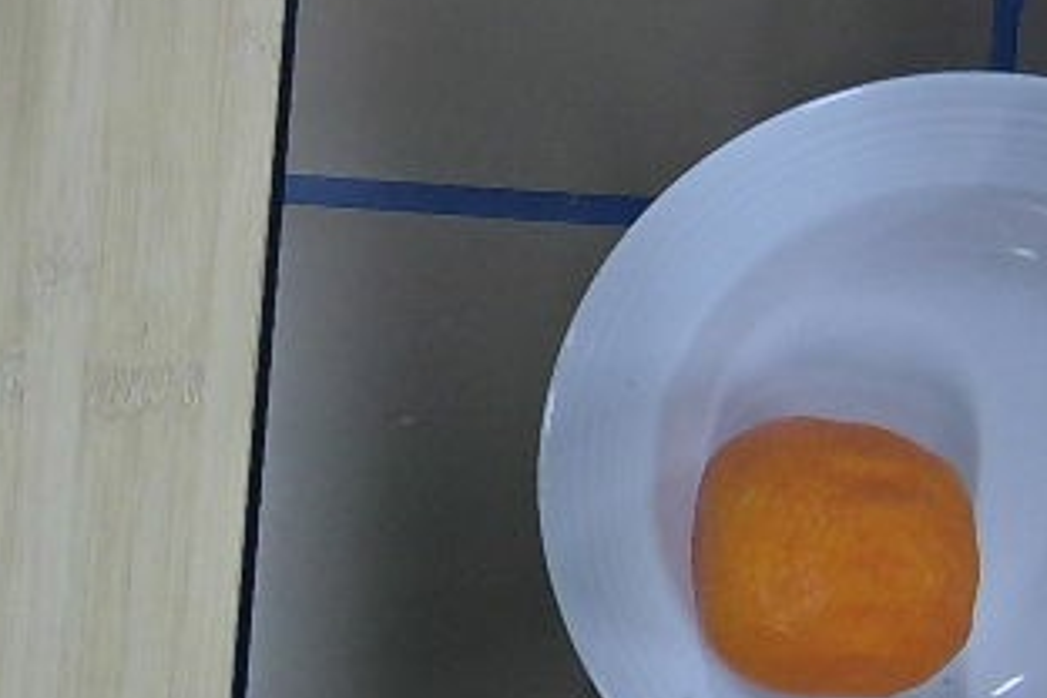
Would a gripper nudging the orange at (x=830, y=528) straight to the image's closest side edge push it right or left?
A. left
B. right
=> B. right
Sliding the orange at (x=830, y=528) straight sideways out of the frame, which way is the shorter trip, right or left?
A. left
B. right
=> B. right
